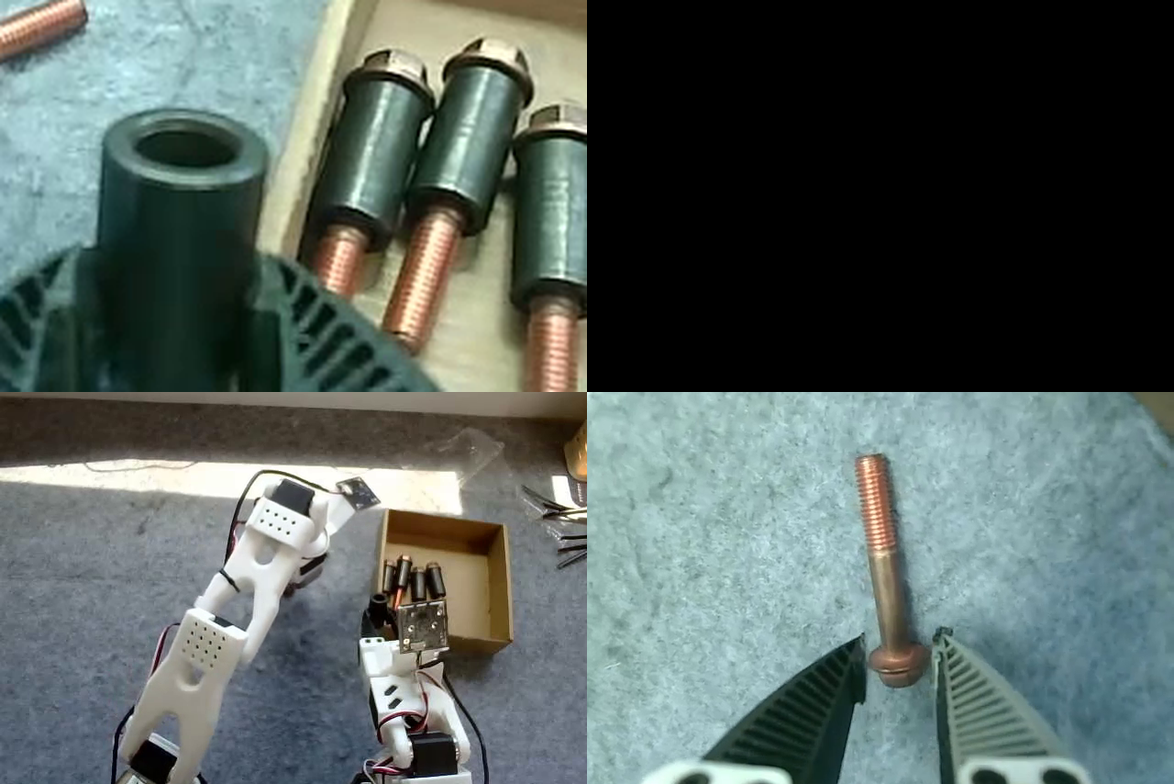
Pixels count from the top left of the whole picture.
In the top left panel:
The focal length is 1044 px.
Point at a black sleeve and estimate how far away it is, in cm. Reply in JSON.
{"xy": [182, 198], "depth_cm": 11.3}
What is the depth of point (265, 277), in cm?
12.3
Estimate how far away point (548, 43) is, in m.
0.260
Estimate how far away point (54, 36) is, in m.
0.252
